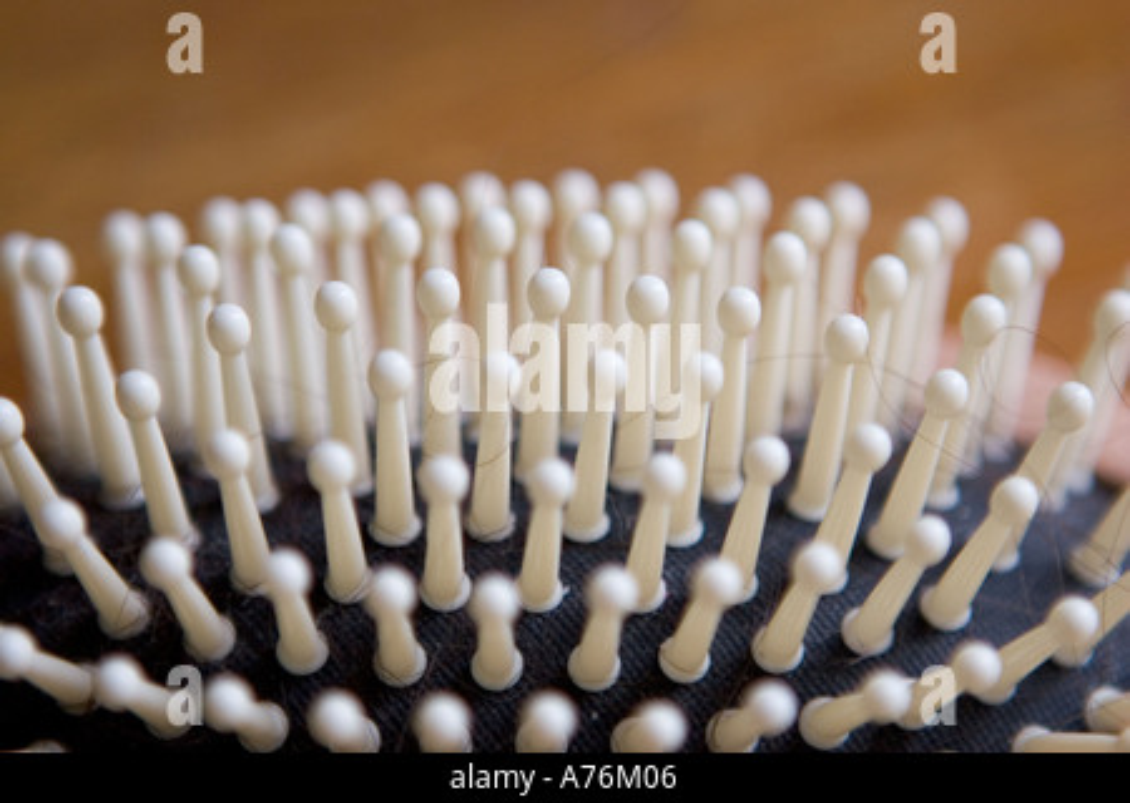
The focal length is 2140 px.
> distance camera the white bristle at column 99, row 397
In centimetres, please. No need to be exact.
13
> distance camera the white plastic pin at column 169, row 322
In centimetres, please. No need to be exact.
15
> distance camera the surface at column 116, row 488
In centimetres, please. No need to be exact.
13
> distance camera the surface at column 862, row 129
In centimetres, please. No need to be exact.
19
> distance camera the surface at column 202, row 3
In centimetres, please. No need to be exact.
18
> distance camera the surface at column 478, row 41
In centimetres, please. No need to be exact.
19
